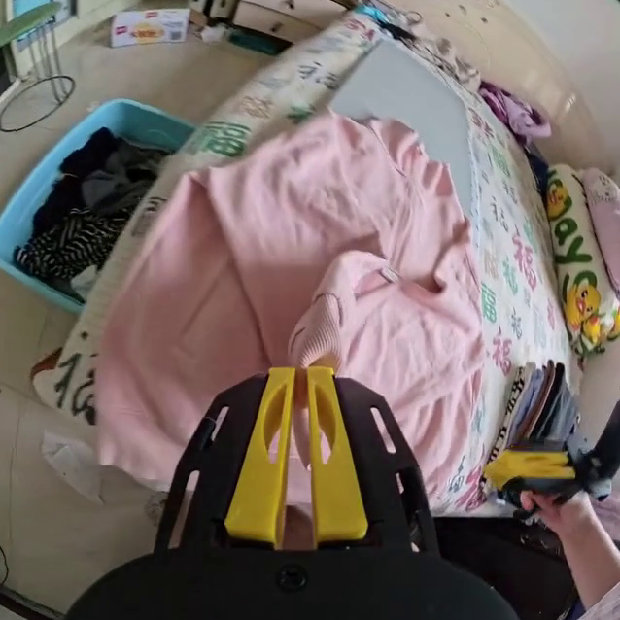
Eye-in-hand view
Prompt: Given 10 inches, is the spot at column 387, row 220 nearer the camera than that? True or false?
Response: false

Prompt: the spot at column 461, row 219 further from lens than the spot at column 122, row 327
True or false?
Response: true

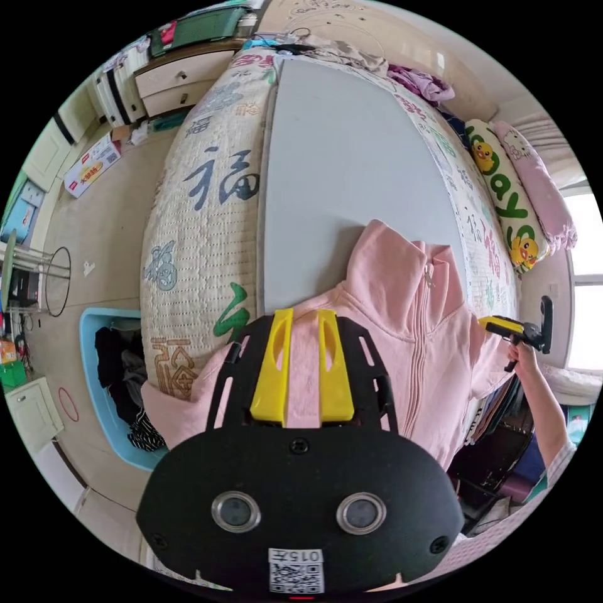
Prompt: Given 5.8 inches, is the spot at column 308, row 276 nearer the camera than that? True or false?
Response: false

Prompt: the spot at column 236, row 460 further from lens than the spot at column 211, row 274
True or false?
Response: false

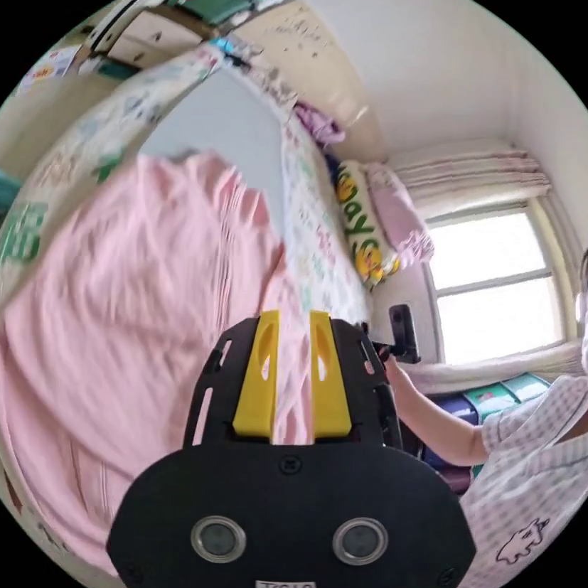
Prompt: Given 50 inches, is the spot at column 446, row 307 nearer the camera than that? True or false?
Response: false

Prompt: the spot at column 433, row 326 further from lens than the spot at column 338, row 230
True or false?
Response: true

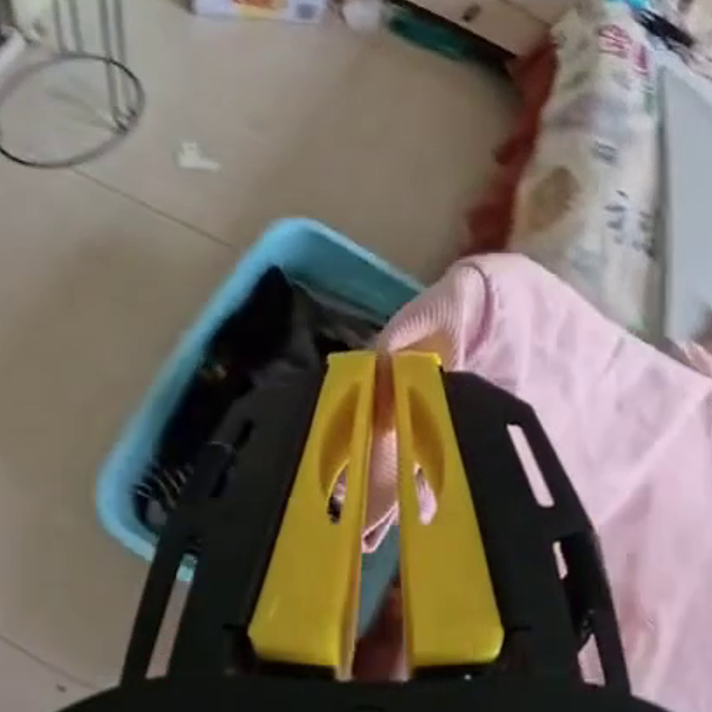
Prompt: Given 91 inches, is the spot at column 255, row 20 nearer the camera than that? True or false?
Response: true

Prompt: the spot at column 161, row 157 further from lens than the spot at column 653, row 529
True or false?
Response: true

